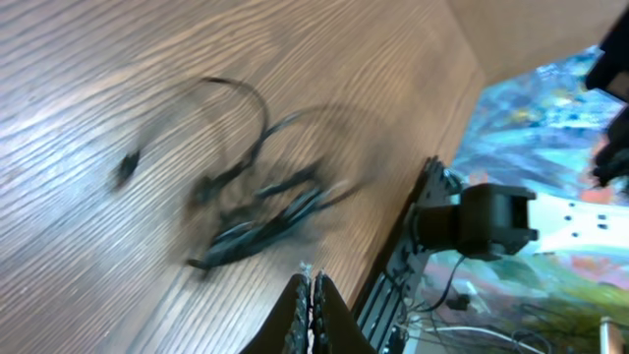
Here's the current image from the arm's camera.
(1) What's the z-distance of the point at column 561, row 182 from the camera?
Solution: Roughly 899 mm
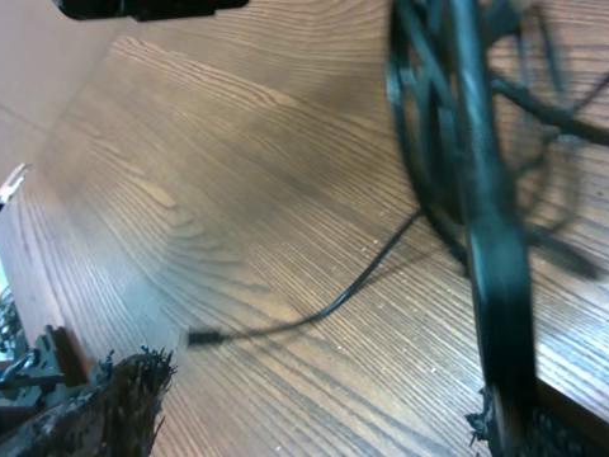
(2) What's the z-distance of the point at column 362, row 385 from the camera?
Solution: Roughly 272 mm
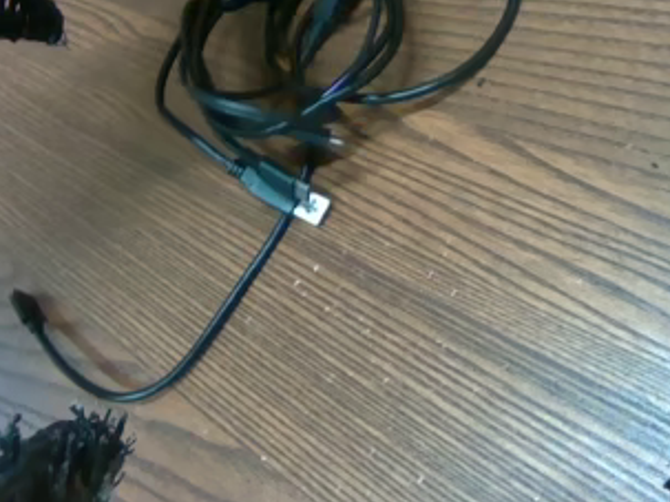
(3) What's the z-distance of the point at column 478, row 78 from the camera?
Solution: Roughly 303 mm
